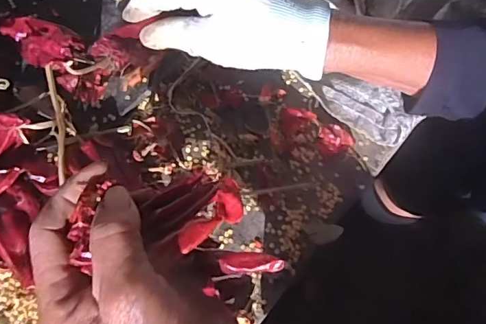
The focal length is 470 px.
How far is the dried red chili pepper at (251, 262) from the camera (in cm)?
24.3
